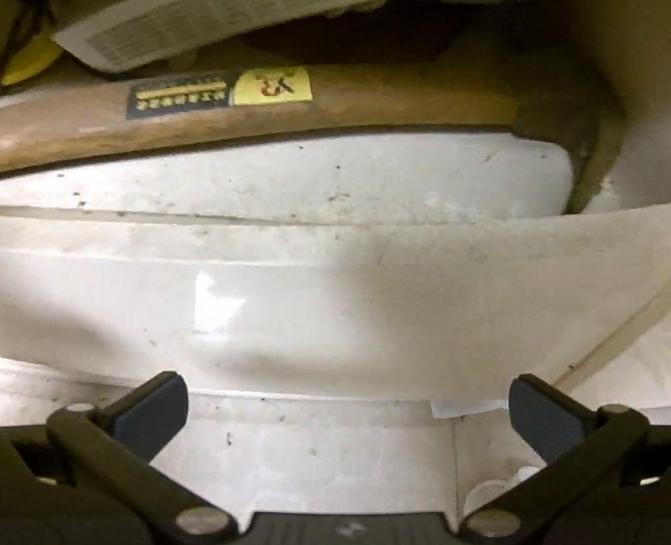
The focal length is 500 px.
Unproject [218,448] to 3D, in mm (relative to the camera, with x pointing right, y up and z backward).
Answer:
(-77, -114, -303)

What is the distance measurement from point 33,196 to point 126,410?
0.354ft

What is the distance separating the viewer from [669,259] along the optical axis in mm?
141

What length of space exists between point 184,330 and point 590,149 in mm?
175

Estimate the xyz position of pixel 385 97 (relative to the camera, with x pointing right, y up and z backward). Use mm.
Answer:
(18, 63, -169)

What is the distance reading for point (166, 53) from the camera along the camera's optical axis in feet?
0.61

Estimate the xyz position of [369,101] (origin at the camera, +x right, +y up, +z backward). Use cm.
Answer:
(1.2, 6.0, -16.8)

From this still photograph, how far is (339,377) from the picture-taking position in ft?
0.74

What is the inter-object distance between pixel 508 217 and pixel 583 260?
3.4 cm

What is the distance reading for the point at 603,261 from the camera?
145 millimetres

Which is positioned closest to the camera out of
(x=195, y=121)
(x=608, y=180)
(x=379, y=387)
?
(x=195, y=121)

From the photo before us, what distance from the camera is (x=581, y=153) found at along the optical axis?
0.576 feet

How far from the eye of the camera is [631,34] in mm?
156

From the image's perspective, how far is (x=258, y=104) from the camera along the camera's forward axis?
160mm

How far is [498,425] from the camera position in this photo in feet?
1.05

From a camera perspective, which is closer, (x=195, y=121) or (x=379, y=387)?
(x=195, y=121)

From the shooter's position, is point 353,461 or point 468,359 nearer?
point 468,359

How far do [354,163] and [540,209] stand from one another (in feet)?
0.23

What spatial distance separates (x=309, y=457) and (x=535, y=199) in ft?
0.71

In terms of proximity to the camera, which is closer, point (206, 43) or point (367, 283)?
point (367, 283)

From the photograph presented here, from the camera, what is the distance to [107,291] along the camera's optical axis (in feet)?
0.56

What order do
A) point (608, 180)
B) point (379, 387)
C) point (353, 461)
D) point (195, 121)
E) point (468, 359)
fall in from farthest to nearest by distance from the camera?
point (353, 461)
point (379, 387)
point (468, 359)
point (608, 180)
point (195, 121)

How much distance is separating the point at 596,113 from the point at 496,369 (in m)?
0.12
